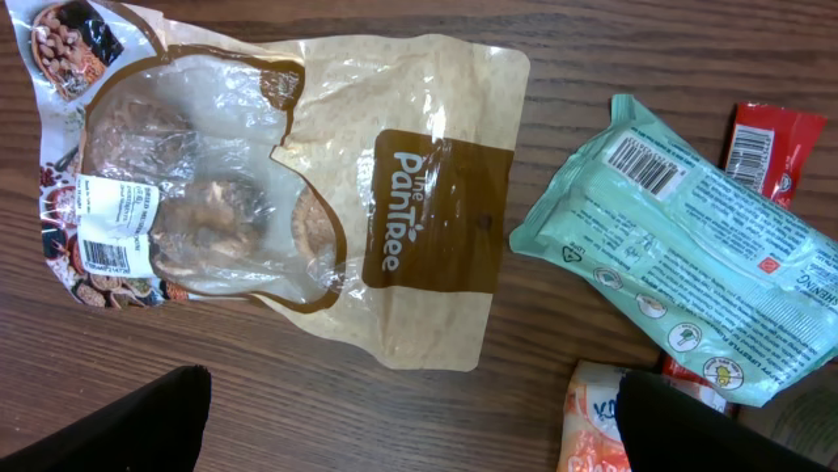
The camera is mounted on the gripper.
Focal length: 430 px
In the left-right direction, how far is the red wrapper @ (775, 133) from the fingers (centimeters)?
15.2 centimeters to the right

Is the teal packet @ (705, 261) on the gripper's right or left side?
right

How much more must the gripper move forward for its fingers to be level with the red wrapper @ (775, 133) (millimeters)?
109 millimeters

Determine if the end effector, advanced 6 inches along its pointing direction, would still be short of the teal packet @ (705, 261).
no

